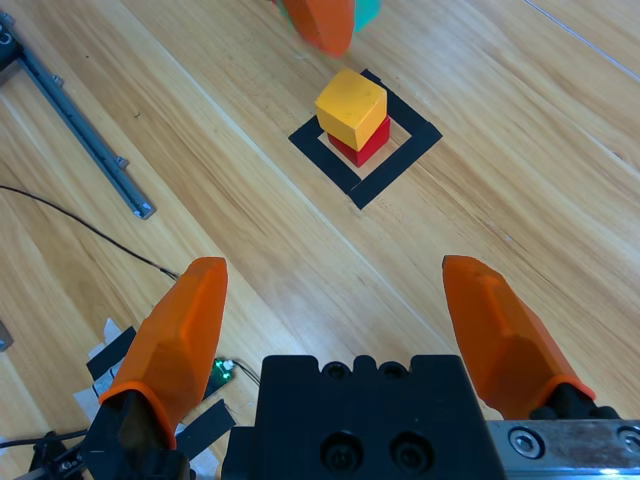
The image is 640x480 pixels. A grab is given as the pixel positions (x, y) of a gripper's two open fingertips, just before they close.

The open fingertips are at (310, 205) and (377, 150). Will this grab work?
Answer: No

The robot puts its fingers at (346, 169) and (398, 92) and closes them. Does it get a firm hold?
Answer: Yes

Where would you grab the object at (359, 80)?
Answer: [[325, 158], [381, 80]]

